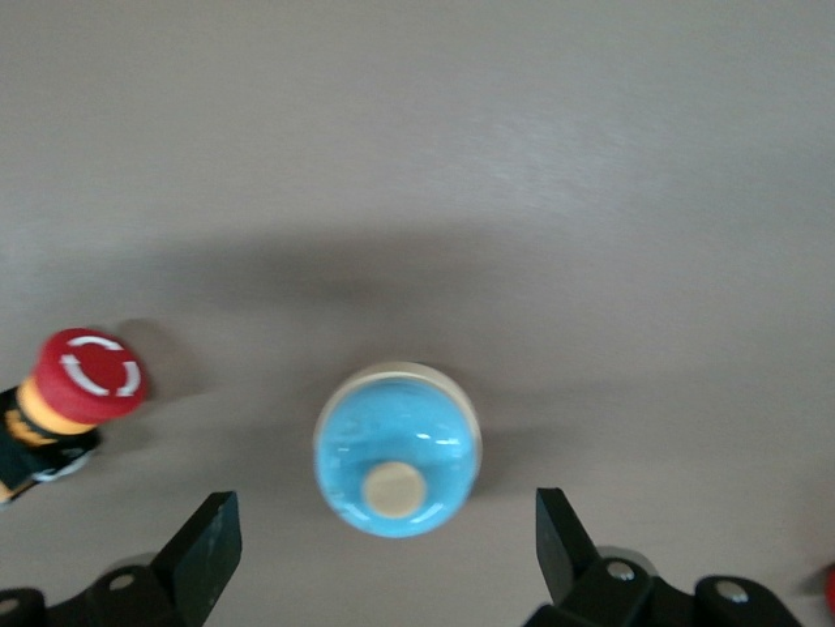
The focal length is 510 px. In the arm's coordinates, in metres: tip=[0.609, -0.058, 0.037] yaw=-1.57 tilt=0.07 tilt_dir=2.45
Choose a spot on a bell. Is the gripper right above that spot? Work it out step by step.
Bell: pixel (395, 447)
Where the gripper would land: (389, 487)
Offset right in the picture ~ 0.002 m
Offset up in the picture ~ 0.013 m
Picture right, in the arm's axes = (cos(yaw), sin(yaw)) = (cos(-1.57), sin(-1.57)) = (0.001, -1.000)
Picture up, in the arm's axes = (-sin(yaw), cos(yaw)) = (1.000, 0.001)
Move = offset right * picture right + offset up * picture up = 0.002 * (0.001, -1.000) + 0.013 * (1.000, 0.001) = (0.013, -0.002) m
Target = tip + move = (0.609, -0.058) + (0.013, -0.002) = (0.622, -0.060) m
Distance to move = sqrt(0.013**2 + (-0.002)**2) = 0.013 m
Lined up (within 0.02 m)? 0.013 < 0.02, so yes
